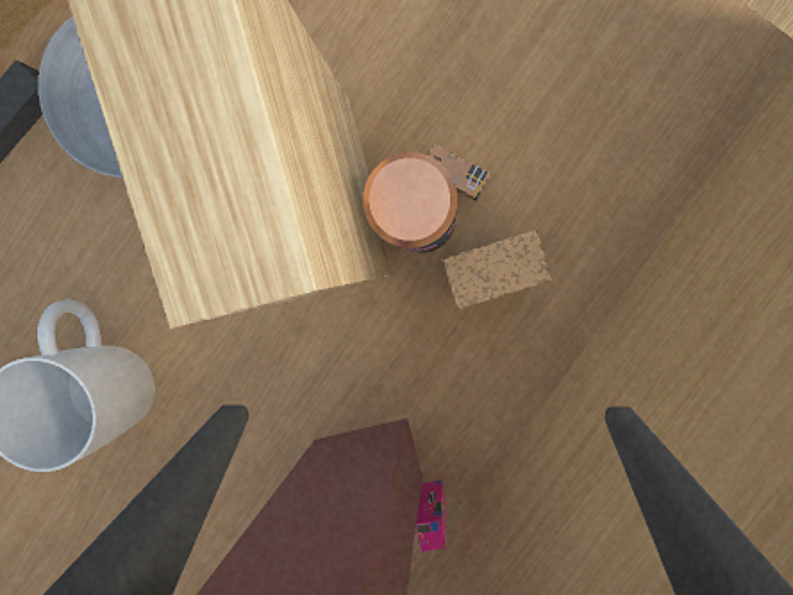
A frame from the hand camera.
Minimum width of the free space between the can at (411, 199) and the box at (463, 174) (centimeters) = 0.8
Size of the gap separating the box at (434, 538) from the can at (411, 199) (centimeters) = 19.6
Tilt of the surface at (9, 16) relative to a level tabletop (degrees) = 90
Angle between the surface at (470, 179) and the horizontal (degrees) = 0
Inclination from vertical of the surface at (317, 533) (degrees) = 0
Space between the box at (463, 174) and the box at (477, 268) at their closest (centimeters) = 3.8
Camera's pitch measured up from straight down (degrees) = 7
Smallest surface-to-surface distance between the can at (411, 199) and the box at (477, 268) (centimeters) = 1.0
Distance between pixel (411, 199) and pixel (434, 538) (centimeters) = 24.6
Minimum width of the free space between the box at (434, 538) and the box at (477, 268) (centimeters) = 15.7
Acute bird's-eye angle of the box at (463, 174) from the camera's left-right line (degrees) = 28
